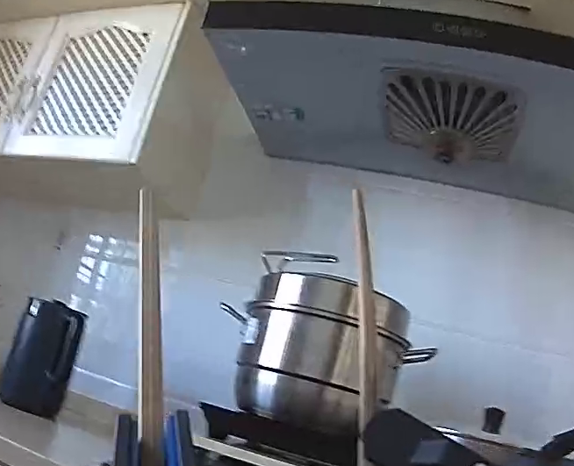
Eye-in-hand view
Need depth of the point at (x=218, y=394) from the camera. (in cm)
120.0
How far is the point at (x=78, y=211) from me, looking through this camera? (in cm)
144.6
Tell me the distance between the camera and the point at (x=500, y=92). (in cm)
93.0
How big is the depth gap between the point at (x=477, y=341) and the point at (x=278, y=462)? (in cm)
45.6
